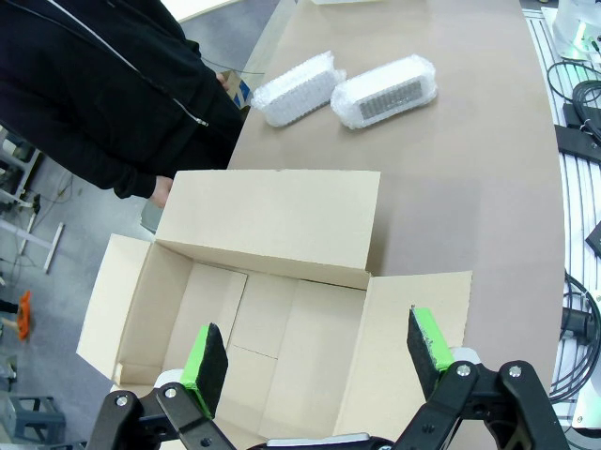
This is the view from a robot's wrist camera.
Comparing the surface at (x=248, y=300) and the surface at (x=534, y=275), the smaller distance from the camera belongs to the surface at (x=534, y=275).
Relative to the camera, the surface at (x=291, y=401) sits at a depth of 43.7 cm.
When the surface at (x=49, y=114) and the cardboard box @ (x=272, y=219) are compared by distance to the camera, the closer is the cardboard box @ (x=272, y=219).
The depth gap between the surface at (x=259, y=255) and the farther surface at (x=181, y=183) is 10.3 cm.
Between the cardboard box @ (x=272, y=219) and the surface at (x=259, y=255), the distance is 4.8 cm.
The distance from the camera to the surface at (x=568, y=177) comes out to 51.4 cm.
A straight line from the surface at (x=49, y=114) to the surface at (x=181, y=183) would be 36.5 cm long.
